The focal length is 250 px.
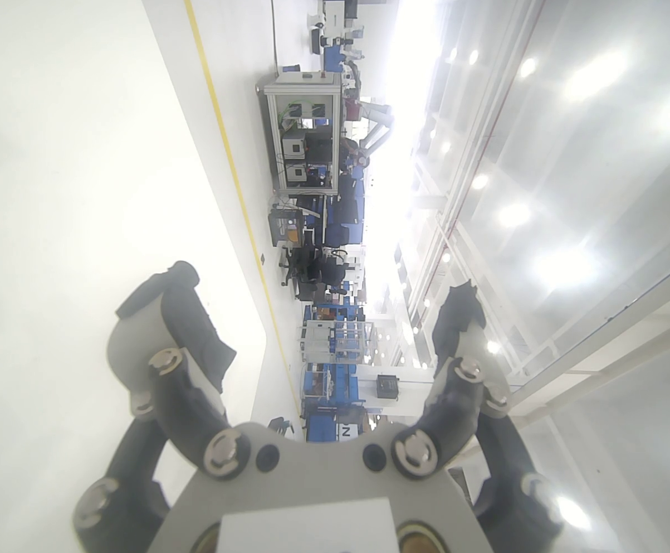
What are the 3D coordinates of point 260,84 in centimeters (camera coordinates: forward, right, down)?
(284.9, -85.1, -218.6)

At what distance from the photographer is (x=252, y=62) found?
2.575 metres

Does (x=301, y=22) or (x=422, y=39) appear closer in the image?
(x=301, y=22)

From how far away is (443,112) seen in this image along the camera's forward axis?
6.046 meters

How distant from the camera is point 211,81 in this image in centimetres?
179.5

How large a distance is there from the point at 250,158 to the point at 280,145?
0.682 m

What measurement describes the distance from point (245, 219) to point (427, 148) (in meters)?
6.127

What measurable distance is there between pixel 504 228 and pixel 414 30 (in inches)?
191.44

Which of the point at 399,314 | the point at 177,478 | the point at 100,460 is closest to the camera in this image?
the point at 100,460

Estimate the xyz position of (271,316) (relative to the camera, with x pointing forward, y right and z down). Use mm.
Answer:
(3542, -925, 588)

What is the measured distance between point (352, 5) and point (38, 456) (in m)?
7.957

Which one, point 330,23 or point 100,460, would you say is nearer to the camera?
point 100,460

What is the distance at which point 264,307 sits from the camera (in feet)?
10.577

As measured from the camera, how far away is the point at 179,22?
1445 millimetres

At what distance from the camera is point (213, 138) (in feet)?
6.056

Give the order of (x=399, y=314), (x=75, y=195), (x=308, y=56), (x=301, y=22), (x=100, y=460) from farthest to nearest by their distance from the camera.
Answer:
1. (x=399, y=314)
2. (x=308, y=56)
3. (x=301, y=22)
4. (x=100, y=460)
5. (x=75, y=195)

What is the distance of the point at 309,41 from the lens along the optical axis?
511.6 cm

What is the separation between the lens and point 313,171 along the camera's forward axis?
139.96 inches

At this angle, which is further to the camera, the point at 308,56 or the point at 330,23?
the point at 330,23

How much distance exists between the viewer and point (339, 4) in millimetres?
5474

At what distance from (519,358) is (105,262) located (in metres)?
6.067

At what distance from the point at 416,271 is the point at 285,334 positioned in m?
4.741

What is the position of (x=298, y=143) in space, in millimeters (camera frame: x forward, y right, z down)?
(3164, -473, -1680)
